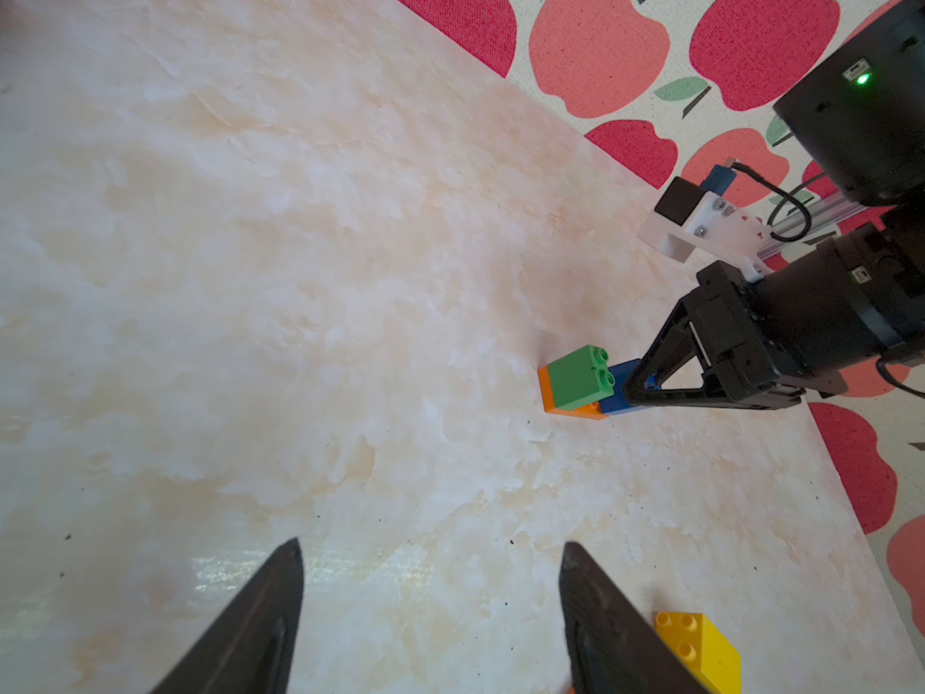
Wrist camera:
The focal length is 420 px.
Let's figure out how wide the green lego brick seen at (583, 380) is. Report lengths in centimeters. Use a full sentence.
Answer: The breadth of the green lego brick seen at (583, 380) is about 4.0 cm.
